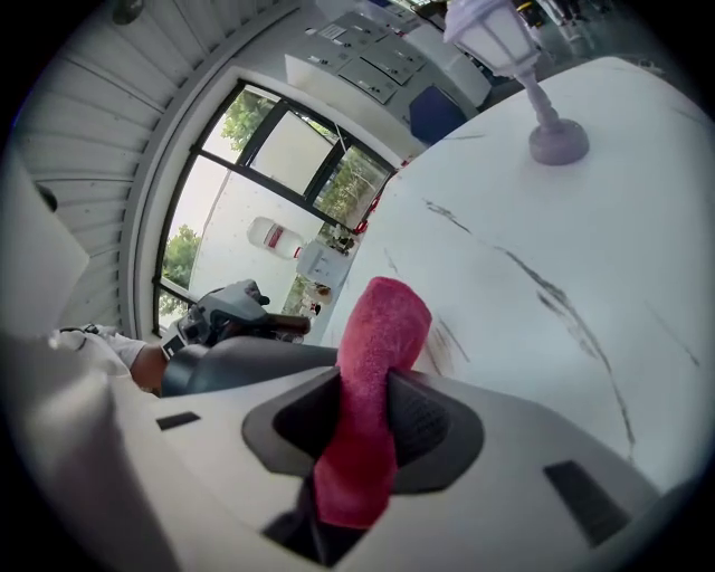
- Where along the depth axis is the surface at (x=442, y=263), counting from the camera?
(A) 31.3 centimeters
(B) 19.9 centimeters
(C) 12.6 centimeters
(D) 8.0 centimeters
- (B)
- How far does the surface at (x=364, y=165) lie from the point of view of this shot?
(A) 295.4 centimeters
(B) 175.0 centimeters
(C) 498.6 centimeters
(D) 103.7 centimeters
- (B)
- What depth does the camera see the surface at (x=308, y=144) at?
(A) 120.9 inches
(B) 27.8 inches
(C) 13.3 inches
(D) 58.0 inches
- (D)
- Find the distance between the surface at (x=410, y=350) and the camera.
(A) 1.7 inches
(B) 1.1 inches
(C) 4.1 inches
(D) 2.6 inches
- (C)
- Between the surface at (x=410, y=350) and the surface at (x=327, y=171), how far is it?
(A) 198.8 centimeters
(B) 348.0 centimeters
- (A)
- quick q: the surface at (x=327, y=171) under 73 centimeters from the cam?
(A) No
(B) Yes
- (A)
